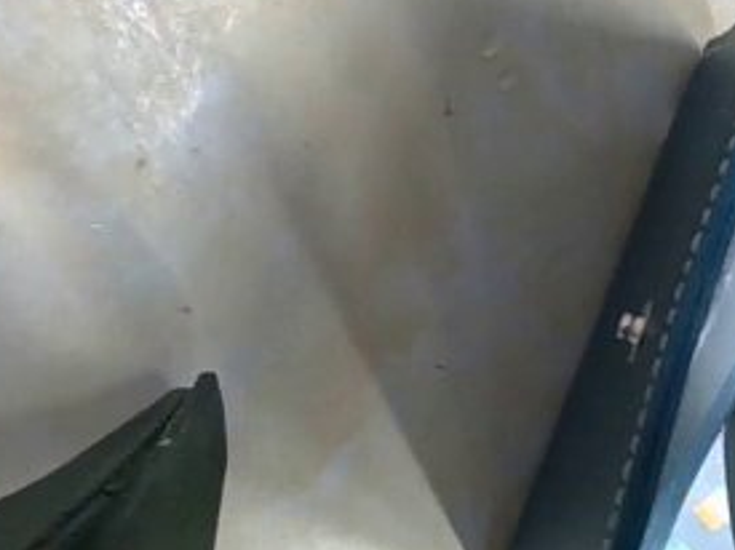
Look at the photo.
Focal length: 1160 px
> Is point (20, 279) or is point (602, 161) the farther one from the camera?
point (602, 161)
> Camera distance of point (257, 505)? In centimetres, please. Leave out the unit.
16.8
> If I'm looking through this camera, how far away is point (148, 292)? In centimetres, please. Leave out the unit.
14.9
